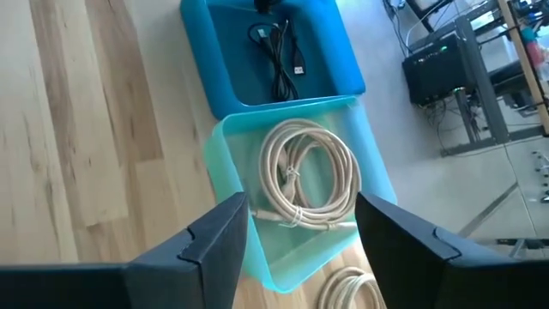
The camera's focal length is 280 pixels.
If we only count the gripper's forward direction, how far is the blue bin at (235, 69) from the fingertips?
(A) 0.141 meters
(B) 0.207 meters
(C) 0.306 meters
C
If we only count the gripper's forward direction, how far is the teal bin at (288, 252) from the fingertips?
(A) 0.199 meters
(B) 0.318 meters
A
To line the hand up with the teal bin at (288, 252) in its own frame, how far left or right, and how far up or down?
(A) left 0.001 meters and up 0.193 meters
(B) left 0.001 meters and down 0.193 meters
B
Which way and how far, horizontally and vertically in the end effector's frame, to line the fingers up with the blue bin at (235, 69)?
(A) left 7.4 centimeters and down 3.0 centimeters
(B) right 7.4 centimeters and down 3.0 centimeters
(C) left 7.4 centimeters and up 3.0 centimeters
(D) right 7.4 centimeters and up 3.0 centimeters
C
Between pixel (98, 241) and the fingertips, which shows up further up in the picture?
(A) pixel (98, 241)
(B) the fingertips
B
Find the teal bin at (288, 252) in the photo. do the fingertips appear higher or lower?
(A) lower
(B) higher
B
